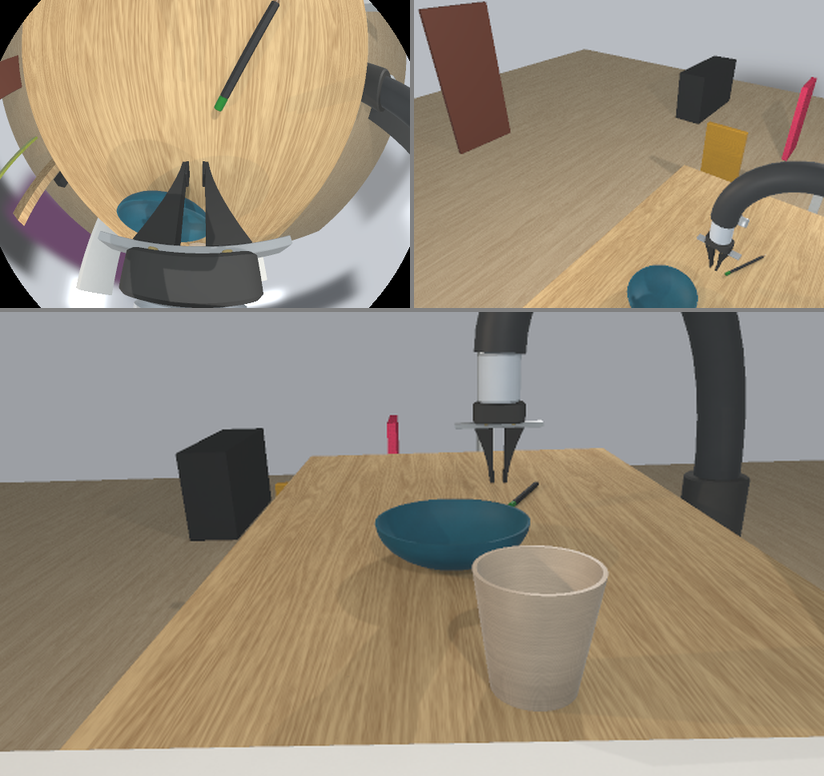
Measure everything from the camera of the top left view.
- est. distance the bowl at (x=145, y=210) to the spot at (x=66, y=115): 22.4 cm
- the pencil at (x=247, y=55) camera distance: 10.0 cm
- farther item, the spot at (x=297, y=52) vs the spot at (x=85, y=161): the spot at (x=85, y=161)
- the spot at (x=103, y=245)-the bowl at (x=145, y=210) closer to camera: the bowl at (x=145, y=210)
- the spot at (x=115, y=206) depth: 25.8 cm
